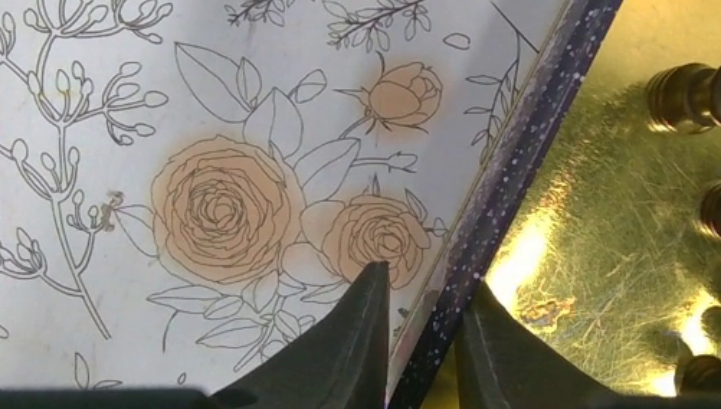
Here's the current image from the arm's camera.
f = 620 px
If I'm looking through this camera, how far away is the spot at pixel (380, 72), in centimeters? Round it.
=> Roughly 16 centimeters.
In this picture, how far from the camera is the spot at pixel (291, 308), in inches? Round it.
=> Somewhere near 7 inches.
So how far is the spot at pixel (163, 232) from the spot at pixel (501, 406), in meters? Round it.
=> Straight line: 0.12 meters.
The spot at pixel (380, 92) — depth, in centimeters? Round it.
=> I'd estimate 16 centimeters.
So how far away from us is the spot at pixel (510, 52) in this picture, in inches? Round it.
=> Roughly 6 inches from the viewpoint.
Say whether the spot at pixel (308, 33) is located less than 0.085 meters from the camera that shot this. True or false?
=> false
